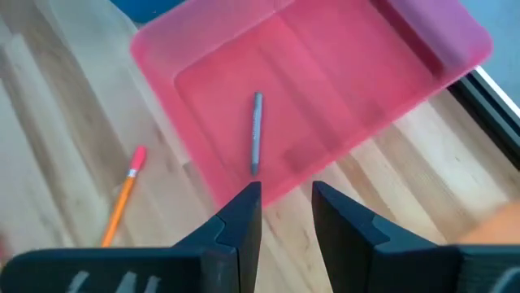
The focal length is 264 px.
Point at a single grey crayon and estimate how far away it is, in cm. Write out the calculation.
Position in the image: (256, 133)
Edge pixels: (254, 176), (259, 92)
Size in the image = √((259 - 254)² + (176 - 92)²) = 84 px
Actual size ≈ 8.6 cm
Distance = focal length × actual size / size in the image = 264 × 8.6 / 84 = 27.0 cm
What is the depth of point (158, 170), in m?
0.270
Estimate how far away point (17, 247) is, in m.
0.262
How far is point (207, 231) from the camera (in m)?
0.064
